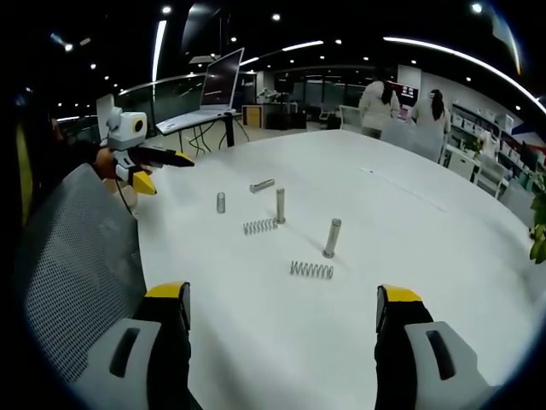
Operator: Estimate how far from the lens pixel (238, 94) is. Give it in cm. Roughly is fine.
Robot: approximately 475 cm
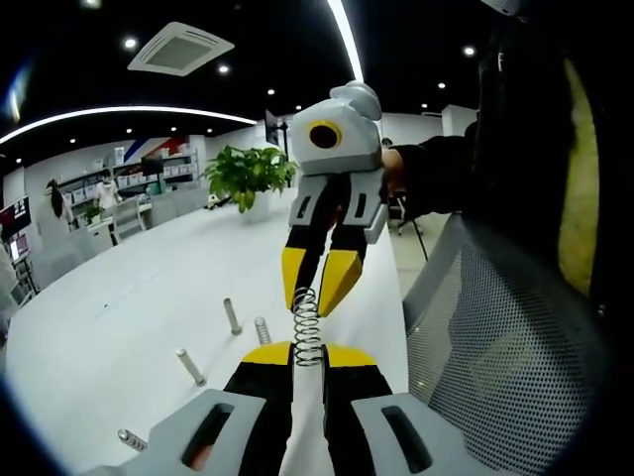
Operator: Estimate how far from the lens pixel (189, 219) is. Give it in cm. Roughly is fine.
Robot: approximately 104 cm
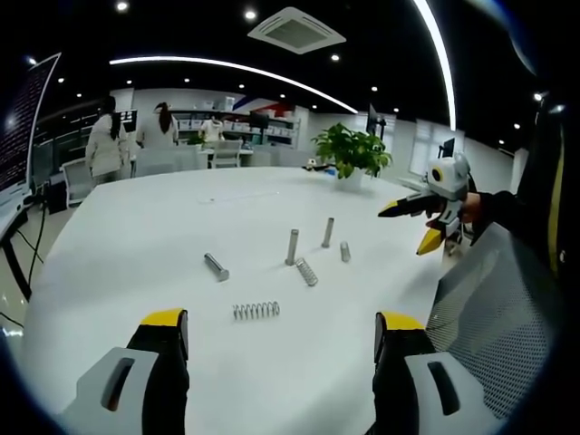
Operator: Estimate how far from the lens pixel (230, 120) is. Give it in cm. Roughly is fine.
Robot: approximately 502 cm
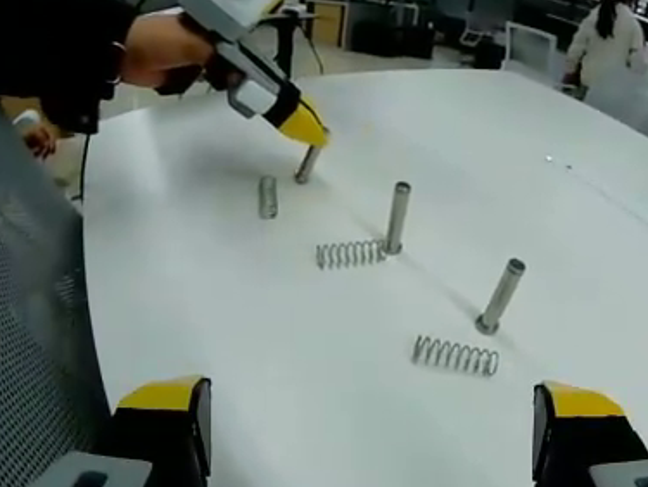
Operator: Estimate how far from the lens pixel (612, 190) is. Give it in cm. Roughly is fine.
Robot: approximately 40 cm
